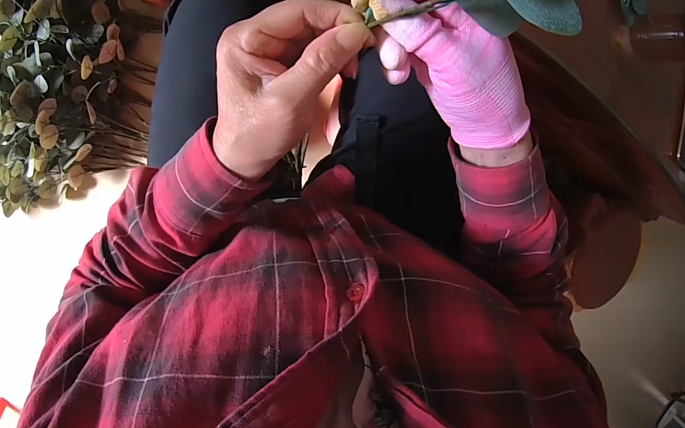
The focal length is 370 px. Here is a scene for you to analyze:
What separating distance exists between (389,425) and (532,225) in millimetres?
195

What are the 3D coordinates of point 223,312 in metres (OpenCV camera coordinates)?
(-0.061, 0.051, 0.180)

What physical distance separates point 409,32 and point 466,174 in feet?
0.389

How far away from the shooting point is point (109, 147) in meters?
0.700

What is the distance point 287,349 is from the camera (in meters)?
0.170

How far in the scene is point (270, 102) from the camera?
186mm

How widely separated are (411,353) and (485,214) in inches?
5.43

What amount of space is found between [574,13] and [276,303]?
20.0 cm

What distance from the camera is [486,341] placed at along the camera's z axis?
0.195 m

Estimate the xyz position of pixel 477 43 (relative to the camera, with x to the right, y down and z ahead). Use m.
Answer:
(0.075, -0.092, 0.179)

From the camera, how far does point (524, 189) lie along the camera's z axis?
245mm

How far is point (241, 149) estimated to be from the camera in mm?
205

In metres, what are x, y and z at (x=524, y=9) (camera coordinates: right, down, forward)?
(0.075, -0.081, 0.120)

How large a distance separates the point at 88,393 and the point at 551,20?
27.8 cm

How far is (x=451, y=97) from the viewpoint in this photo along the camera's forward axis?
19.8 centimetres

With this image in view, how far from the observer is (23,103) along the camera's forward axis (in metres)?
0.491

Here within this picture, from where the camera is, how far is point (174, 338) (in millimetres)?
169

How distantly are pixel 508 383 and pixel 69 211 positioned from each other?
92.5 centimetres
